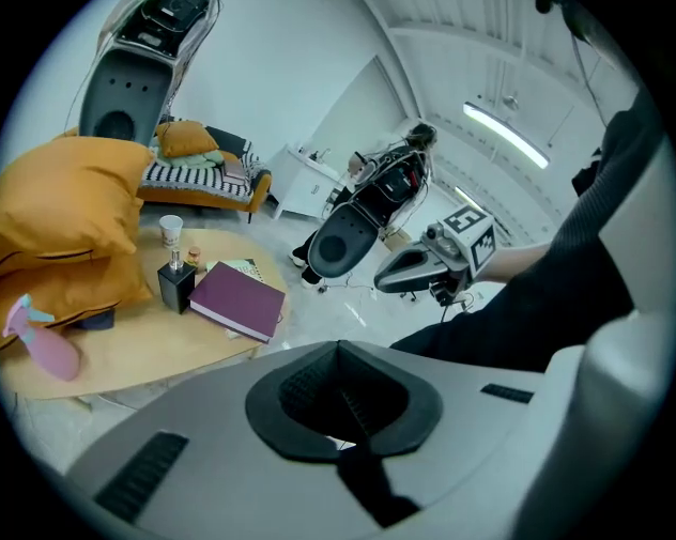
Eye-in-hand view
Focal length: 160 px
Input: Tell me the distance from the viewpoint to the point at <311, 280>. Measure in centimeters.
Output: The depth is 142.3 centimeters.
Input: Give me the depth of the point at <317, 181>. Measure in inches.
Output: Its depth is about 69.2 inches.
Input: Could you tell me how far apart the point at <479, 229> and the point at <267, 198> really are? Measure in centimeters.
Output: They're about 238.5 centimeters apart.
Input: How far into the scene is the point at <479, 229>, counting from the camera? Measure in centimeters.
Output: 17.7 centimeters or so.
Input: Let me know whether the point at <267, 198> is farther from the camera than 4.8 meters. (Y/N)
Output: N.
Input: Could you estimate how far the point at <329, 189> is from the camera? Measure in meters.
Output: Looks like 2.002 meters.
